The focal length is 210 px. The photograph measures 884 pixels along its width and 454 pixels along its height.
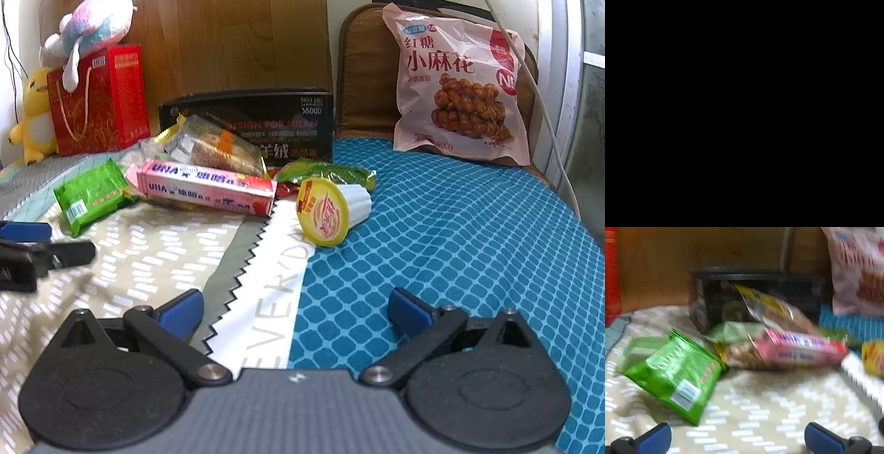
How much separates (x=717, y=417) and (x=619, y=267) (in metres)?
0.401

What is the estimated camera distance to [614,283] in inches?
14.28

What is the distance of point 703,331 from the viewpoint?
288 mm

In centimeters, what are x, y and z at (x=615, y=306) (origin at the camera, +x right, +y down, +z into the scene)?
(-25.8, -7.8, 37.1)

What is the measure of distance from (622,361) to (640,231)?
314 millimetres

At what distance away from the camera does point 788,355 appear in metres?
0.203

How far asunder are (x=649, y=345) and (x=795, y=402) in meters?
0.161

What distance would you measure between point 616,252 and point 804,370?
41.9 centimetres

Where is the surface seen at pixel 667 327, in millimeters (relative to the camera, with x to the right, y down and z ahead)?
(-117, -22, 311)

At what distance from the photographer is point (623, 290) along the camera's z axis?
16.02 inches

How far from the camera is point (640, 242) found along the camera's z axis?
376mm

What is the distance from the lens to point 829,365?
0.797 ft

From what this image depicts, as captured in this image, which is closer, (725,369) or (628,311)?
(725,369)

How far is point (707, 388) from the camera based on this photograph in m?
0.175

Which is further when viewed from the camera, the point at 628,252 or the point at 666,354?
the point at 628,252

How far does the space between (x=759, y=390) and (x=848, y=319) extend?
301 mm

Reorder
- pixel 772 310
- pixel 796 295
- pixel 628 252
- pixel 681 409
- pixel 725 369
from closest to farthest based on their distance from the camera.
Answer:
pixel 681 409, pixel 725 369, pixel 772 310, pixel 796 295, pixel 628 252

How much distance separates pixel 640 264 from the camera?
398mm

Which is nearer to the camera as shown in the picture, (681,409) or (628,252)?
(681,409)

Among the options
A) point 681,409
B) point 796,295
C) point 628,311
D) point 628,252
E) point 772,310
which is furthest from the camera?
point 628,311

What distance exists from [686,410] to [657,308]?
29.0 cm

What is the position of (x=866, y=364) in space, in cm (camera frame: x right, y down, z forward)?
(15.5, 2.5, 23.7)

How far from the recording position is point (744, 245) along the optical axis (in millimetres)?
438
